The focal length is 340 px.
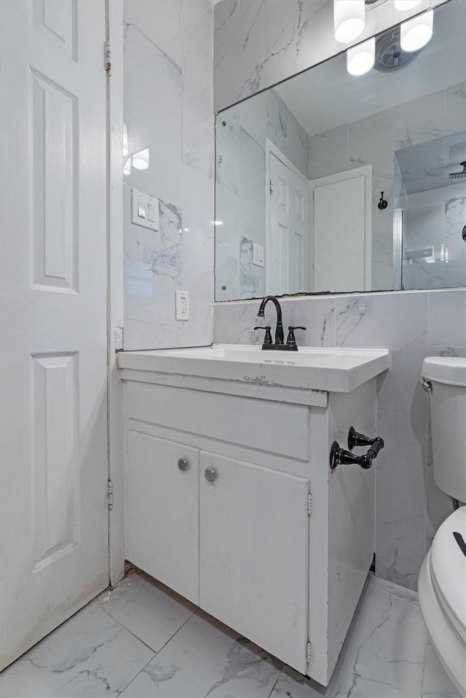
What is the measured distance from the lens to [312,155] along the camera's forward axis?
1389 millimetres

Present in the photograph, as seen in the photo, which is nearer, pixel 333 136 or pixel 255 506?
pixel 255 506

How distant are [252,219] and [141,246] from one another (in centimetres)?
58

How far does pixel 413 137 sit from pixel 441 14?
359 mm

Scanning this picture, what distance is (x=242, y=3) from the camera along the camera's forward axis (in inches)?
59.7

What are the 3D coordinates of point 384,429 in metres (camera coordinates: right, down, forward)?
(0.53, 0.28, 1.20)

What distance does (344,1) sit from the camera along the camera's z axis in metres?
1.17

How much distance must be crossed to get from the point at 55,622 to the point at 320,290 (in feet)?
4.59

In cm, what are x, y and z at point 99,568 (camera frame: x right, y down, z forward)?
(-45, 74, 115)

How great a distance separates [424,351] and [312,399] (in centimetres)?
59

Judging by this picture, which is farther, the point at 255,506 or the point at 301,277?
the point at 301,277

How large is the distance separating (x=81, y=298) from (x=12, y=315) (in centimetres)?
21

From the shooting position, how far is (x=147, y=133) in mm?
1276

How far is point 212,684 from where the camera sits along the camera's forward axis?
86 cm

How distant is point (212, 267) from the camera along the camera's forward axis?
1.62 m

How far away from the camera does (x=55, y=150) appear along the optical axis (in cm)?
99

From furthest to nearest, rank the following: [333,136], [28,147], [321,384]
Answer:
[333,136], [28,147], [321,384]

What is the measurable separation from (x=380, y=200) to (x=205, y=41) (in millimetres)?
1141

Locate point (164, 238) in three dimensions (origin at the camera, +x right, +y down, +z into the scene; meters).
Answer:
(-0.27, -0.43, 1.35)

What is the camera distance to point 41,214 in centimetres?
97

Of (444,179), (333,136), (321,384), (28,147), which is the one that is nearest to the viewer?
(321,384)

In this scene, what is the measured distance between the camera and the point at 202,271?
1.56 m

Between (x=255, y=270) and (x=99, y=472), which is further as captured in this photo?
(x=255, y=270)
